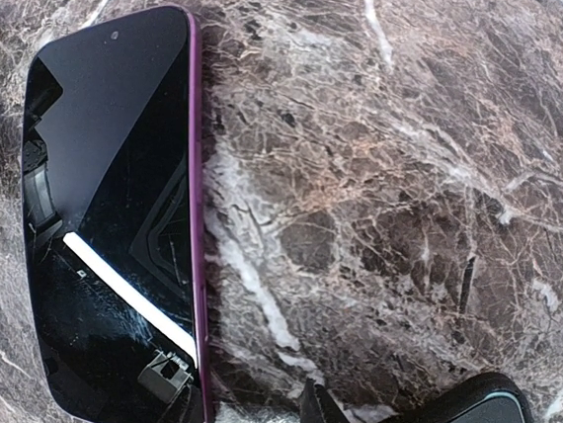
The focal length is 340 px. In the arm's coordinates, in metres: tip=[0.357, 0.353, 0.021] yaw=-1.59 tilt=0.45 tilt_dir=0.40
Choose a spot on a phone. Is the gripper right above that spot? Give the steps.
Phone: pixel (113, 158)
Where the gripper would land: (256, 392)
Error right in the image ~ -0.040 m
Error up in the image ~ 0.073 m
Image right, in the arm's axes = (cos(yaw), sin(yaw)) = (cos(-1.59), sin(-1.59)) = (-0.019, -1.000)
Image up, in the arm's axes = (-sin(yaw), cos(yaw)) = (1.000, -0.019)
Move = error right * image right + error up * image up = -0.040 * (-0.019, -1.000) + 0.073 * (1.000, -0.019) = (0.074, 0.039) m
Goal = tip + move = (0.357, 0.353) + (0.074, 0.039) = (0.431, 0.392) m
Length of the move = sqrt(0.074**2 + 0.039**2) = 0.084 m
Lined up (within 0.02 m)? 0.084 >= 0.02, so no
